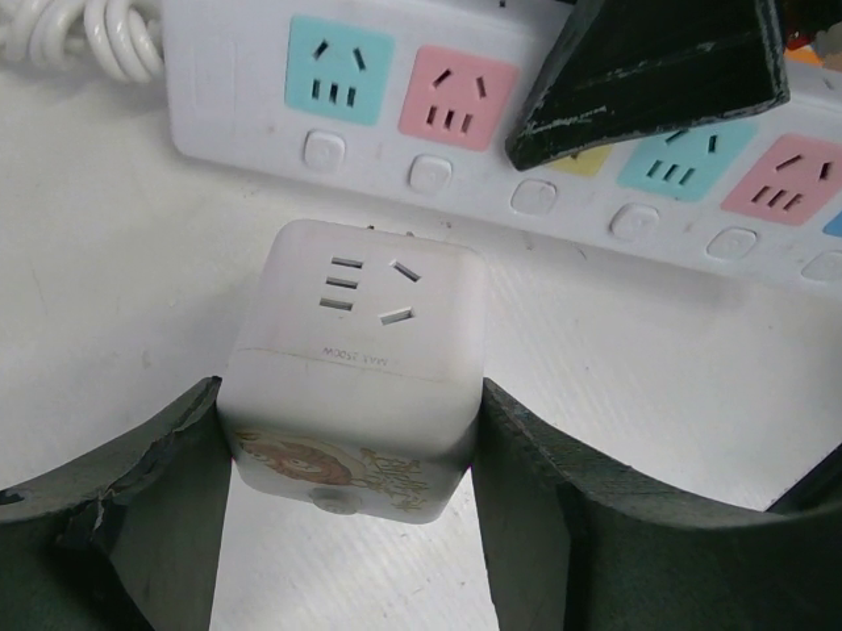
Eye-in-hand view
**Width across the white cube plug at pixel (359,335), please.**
Around 5.7 cm across.

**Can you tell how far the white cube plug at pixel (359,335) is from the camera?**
Estimated at 13.4 cm.

